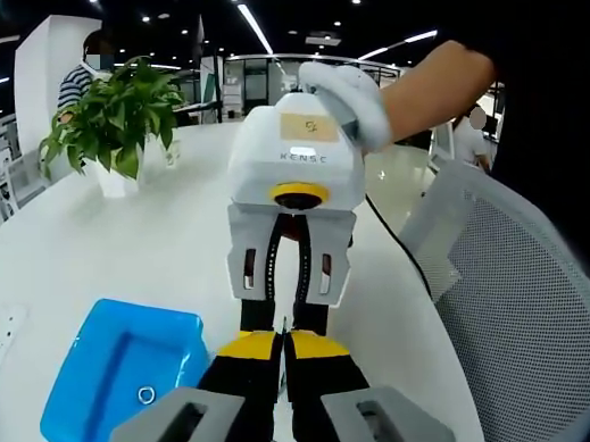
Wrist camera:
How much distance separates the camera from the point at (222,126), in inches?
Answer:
56
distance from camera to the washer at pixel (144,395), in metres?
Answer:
0.14
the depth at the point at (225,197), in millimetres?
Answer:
500
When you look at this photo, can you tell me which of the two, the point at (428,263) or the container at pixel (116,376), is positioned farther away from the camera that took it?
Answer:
point at (428,263)
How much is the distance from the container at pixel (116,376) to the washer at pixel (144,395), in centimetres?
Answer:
4
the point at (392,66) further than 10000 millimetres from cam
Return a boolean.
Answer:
False
